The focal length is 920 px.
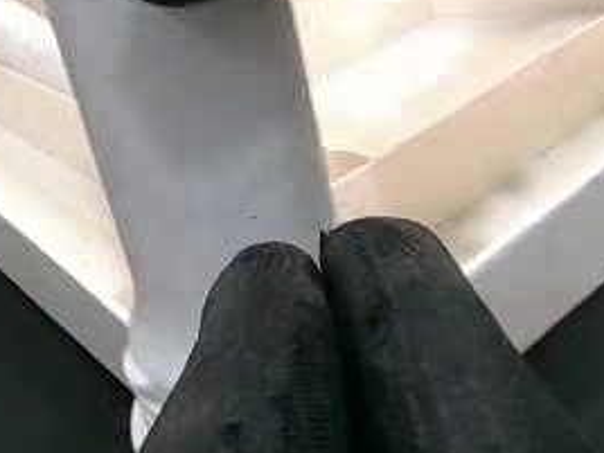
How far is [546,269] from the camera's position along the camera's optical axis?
8.22 inches

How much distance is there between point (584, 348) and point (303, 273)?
0.486 ft

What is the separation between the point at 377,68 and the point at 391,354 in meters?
0.295

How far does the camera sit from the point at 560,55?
0.891 feet

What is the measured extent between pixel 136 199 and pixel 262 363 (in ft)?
0.236

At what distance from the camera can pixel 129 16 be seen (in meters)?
0.116

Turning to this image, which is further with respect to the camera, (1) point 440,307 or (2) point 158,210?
(2) point 158,210

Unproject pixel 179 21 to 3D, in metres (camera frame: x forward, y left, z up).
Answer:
(0.116, 0.016, 0.027)

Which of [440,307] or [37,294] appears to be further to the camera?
[37,294]

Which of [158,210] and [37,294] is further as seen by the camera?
[37,294]

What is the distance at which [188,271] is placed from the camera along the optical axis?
0.138m

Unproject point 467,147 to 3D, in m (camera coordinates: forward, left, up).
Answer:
(0.258, -0.046, 0.023)

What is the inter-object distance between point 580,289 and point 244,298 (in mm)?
159

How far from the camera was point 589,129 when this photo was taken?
28.5 cm

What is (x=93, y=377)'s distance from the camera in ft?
0.777

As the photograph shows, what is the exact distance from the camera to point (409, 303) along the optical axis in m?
0.077

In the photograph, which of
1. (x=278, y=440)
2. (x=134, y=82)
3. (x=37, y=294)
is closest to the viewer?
(x=278, y=440)

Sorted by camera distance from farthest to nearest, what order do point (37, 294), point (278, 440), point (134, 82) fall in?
point (37, 294) > point (134, 82) > point (278, 440)

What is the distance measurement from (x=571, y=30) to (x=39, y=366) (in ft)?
0.747

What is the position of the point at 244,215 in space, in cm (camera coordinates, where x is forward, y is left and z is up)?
(13.1, 0.8, 0.2)

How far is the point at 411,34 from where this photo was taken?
37.4 cm

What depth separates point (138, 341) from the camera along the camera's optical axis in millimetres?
154

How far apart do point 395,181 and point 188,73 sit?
0.133 meters
